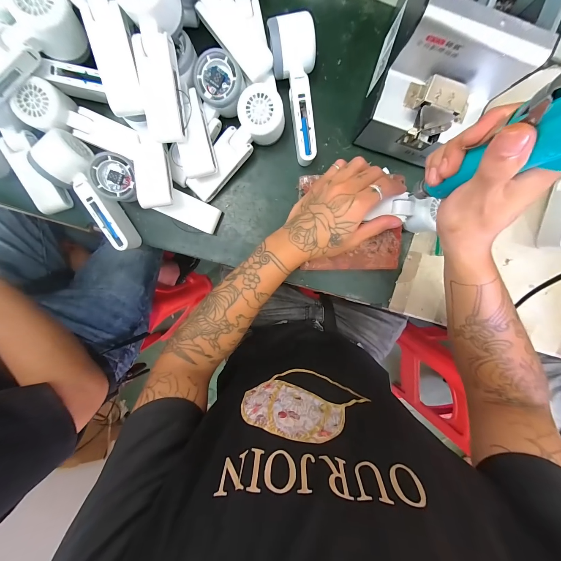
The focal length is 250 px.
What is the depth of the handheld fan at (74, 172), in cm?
34.2
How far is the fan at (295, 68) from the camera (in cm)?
32.8
